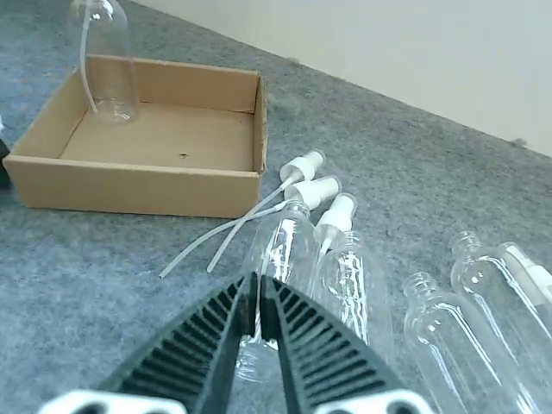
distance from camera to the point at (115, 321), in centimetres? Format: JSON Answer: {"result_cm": 20.6}
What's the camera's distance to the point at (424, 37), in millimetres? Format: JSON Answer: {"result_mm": 396}
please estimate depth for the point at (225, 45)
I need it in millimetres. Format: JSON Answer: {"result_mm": 484}
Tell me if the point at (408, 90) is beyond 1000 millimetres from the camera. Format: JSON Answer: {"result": false}
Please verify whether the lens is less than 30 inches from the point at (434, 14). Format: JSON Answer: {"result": true}
